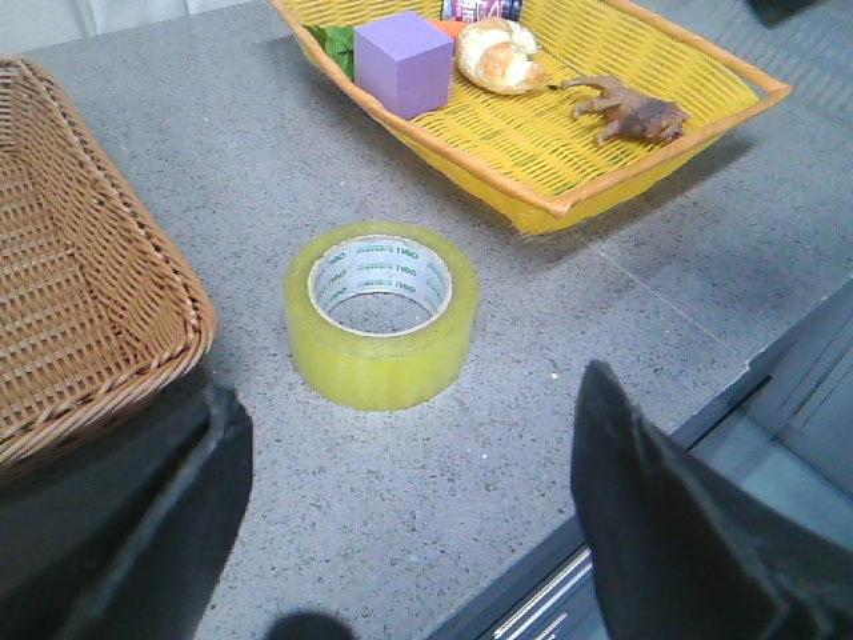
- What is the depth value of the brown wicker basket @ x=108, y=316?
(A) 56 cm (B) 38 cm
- B
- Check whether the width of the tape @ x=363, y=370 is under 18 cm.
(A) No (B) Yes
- B
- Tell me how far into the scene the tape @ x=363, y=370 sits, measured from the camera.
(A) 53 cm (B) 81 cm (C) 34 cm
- C
